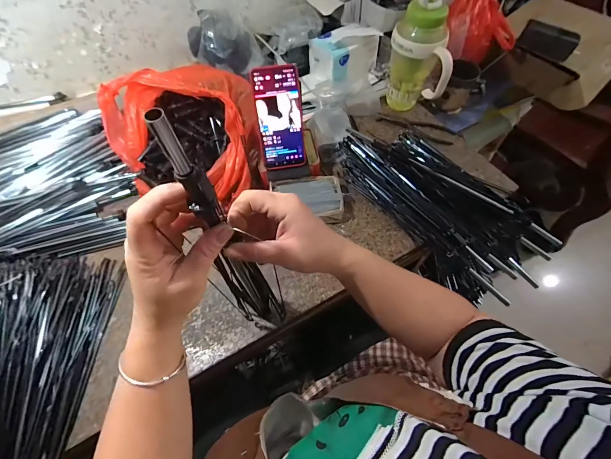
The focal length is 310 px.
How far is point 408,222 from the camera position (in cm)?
57.1

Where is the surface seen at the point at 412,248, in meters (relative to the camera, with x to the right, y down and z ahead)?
(0.191, 0.035, 0.555)

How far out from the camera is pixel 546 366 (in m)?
0.254

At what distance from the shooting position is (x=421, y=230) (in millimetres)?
558

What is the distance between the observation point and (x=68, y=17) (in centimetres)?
58.6

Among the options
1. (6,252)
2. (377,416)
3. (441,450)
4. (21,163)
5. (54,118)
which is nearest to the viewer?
(441,450)

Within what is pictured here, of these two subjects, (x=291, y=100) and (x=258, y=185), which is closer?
(x=291, y=100)

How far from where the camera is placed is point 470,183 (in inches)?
22.13

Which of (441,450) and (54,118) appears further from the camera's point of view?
(54,118)

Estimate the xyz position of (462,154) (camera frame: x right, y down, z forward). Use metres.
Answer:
(0.349, -0.166, 0.689)

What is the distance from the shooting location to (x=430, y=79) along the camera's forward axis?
2.576 ft

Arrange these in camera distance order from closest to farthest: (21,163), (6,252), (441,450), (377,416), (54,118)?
(441,450), (377,416), (6,252), (21,163), (54,118)

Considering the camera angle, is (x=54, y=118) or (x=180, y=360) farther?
(x=54, y=118)

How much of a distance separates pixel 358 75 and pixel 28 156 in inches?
27.77

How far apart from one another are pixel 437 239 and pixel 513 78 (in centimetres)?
66.2

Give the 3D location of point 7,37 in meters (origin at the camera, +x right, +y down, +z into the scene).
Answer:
(-0.543, -0.349, 0.564)

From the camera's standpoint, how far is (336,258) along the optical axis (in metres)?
0.291

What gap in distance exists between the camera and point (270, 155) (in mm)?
554

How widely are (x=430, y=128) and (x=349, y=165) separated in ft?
0.839

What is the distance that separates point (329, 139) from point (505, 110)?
76.9 cm

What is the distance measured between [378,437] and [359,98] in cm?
67.4

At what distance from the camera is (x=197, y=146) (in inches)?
23.42

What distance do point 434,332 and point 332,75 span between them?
609mm
